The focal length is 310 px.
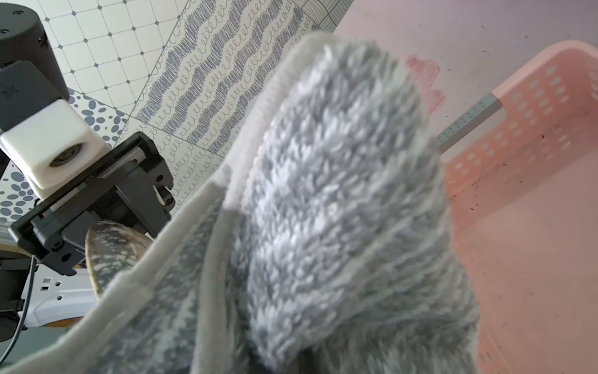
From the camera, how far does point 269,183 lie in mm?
73

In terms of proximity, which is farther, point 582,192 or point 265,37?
point 265,37

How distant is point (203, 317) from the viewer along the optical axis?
0.07m

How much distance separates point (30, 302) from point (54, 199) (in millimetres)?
310

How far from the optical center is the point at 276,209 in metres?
0.07

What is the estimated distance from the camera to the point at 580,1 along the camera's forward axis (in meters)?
0.34

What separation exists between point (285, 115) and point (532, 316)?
1.098 feet

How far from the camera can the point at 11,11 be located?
7.48 inches

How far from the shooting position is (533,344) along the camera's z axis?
29.3 centimetres

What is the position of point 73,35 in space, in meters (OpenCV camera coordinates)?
(-0.375, -0.235, 0.488)

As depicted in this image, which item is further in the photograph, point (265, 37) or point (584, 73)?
point (265, 37)

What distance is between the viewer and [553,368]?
0.918 ft

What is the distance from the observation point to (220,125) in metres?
0.69

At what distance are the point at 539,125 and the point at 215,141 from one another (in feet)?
1.89

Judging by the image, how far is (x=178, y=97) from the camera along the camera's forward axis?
0.62 metres

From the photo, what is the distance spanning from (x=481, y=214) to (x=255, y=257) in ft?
1.12

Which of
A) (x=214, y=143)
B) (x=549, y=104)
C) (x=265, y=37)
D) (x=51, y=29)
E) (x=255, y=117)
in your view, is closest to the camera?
(x=255, y=117)

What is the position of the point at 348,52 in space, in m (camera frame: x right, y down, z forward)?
(0.010, -0.027, 0.066)

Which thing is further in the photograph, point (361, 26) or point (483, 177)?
point (361, 26)

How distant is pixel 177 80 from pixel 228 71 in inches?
4.10

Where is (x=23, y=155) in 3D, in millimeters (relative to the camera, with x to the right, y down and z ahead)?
(-144, -16, 155)

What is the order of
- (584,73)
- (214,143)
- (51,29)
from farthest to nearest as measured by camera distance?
(214,143)
(51,29)
(584,73)

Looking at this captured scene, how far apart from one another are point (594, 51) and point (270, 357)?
1.057ft
